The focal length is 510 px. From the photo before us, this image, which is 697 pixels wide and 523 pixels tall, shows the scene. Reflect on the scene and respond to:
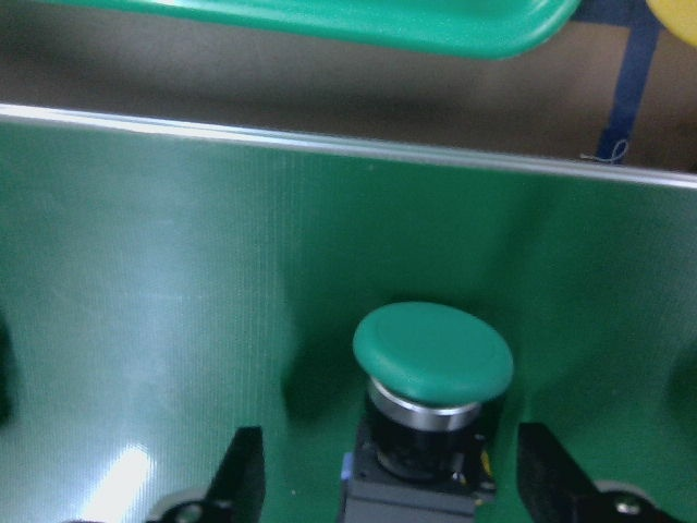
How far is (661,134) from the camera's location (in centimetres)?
18.3

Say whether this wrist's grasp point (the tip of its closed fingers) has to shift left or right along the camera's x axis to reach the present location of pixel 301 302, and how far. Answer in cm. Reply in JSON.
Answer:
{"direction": "left", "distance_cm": 2.6}

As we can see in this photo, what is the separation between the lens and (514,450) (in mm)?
153

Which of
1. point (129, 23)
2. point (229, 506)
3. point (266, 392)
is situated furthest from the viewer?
point (129, 23)

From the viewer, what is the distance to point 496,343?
129 mm

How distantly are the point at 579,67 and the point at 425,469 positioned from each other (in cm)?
14.4

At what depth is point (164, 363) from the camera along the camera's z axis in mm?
153

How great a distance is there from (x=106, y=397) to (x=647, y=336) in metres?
0.160

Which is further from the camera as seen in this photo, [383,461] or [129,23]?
[129,23]

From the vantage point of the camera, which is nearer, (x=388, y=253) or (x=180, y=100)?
(x=388, y=253)

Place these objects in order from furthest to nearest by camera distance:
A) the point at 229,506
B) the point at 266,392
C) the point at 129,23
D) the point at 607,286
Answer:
the point at 129,23 > the point at 266,392 > the point at 607,286 > the point at 229,506

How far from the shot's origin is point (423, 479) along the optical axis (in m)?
0.129

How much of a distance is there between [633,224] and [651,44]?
0.086 metres

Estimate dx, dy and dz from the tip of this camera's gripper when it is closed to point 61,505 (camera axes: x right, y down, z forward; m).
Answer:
(-0.112, 0.027, 0.015)

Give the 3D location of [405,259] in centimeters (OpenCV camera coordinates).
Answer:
(1.5, 0.0, 13.5)

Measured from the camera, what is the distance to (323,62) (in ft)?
0.601

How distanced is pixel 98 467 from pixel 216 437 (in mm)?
44

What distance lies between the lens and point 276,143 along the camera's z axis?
12.7cm

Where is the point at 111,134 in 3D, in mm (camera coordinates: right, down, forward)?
(-61, -33, 130)

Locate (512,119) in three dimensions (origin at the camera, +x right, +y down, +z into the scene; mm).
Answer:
(59, -52, 185)

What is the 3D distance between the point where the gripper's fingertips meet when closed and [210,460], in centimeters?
5.7

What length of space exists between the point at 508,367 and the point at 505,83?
0.107 meters

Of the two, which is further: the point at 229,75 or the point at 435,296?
the point at 229,75

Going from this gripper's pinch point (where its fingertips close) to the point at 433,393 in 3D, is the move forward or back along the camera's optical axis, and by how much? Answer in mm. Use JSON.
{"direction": "back", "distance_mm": 41}

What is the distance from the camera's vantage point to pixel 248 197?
133 millimetres

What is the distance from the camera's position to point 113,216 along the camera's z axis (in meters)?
0.138

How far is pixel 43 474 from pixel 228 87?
151 mm
